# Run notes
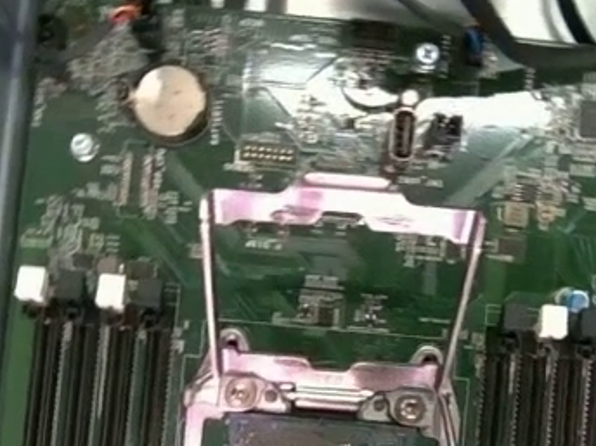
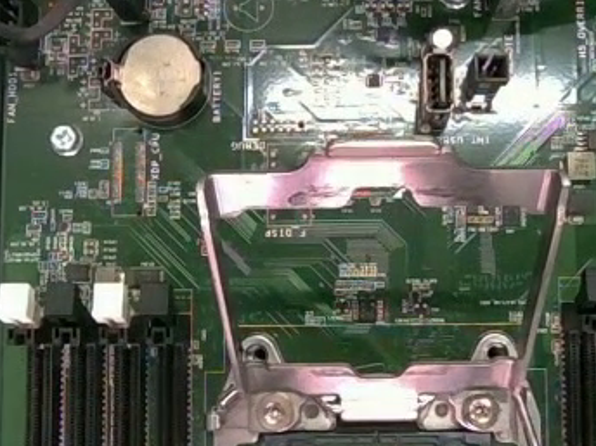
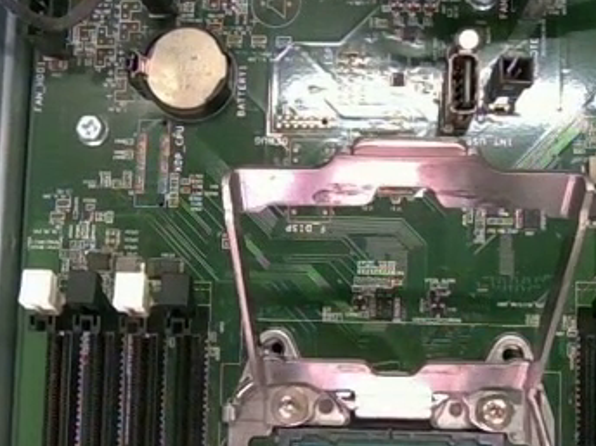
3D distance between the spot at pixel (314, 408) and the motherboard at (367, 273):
3 cm
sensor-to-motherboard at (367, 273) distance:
16 cm
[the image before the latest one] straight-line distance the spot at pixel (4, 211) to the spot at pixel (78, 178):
2 cm
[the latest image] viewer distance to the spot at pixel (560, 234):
16 cm
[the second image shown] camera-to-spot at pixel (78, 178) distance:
17 cm
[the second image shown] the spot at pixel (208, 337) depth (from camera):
16 cm
